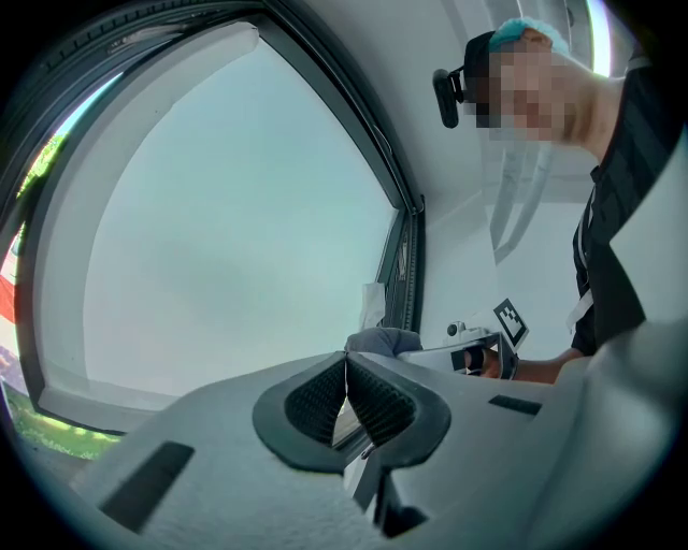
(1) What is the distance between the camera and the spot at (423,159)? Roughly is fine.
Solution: ~46 centimetres
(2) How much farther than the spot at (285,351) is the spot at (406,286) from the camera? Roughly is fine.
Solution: ~20 centimetres
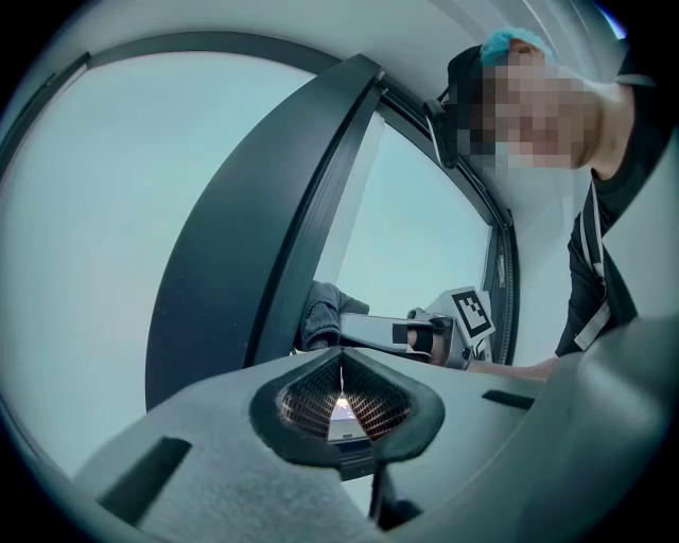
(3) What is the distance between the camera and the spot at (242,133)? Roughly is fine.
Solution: ~25 centimetres
